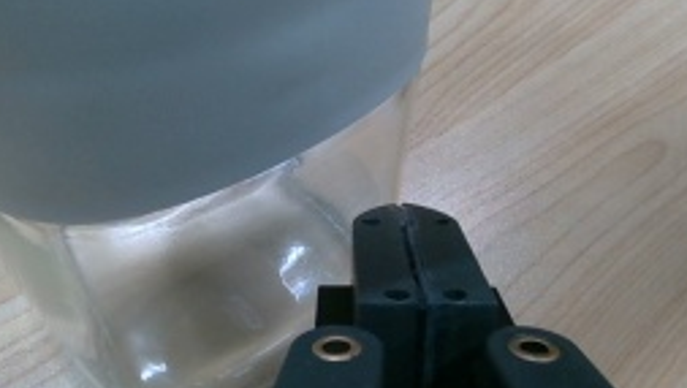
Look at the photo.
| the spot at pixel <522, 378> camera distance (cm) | 6.6 |
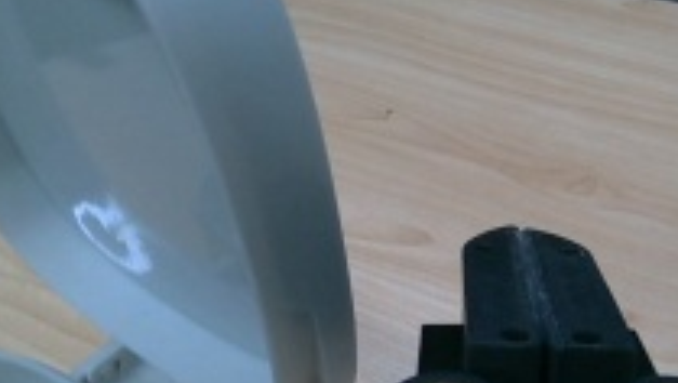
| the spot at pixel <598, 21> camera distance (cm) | 39.1 |
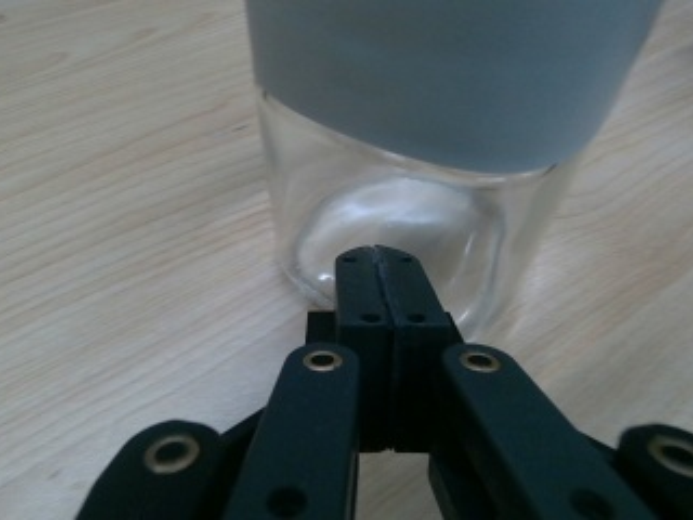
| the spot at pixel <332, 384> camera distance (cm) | 6.8 |
